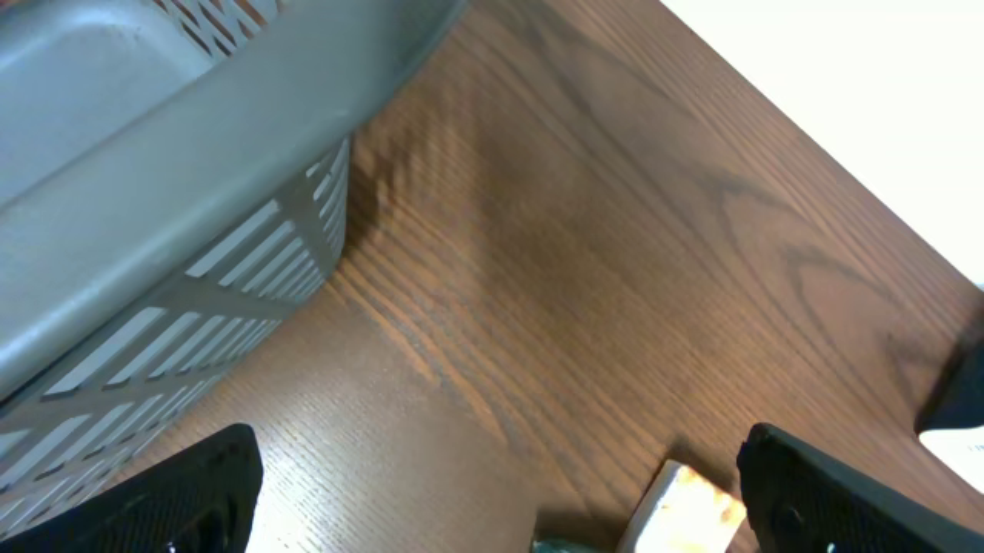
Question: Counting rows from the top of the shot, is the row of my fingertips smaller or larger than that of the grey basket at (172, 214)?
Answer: Larger

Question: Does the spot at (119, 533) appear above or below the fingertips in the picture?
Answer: Below

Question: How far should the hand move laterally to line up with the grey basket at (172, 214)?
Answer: Left 0.050 metres

